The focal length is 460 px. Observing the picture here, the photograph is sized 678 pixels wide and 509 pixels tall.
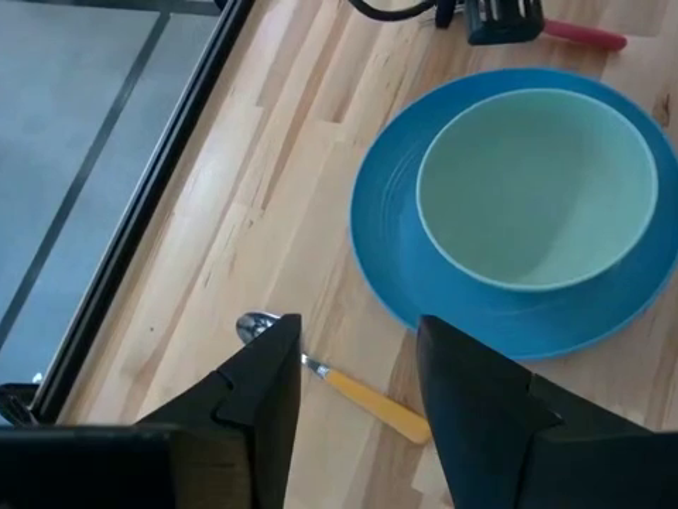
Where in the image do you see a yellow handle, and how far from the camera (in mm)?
(348, 392), 383 mm

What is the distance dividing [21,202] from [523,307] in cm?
234.2

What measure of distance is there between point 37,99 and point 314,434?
257.0 cm

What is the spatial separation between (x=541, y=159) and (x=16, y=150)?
2.550 meters

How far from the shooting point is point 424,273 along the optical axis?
1.286 feet

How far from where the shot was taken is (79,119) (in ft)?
6.841

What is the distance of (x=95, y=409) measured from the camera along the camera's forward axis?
0.462m

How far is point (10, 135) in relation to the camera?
223.2 centimetres

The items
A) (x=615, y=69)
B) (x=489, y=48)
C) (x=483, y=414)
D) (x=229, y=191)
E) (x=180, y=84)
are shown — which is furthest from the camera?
(x=180, y=84)

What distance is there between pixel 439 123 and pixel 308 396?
0.274 meters

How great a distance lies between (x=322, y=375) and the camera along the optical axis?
39.6 cm

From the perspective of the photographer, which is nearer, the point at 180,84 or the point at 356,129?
the point at 356,129

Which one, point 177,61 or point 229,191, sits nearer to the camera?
point 229,191

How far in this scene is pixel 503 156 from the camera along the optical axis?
1.187 ft

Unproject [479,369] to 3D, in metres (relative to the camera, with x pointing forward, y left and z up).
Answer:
(0.077, -0.023, -0.019)

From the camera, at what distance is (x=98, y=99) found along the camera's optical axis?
6.839 ft

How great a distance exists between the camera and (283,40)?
546mm

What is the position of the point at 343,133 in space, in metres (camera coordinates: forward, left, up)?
(0.475, -0.005, 0.125)
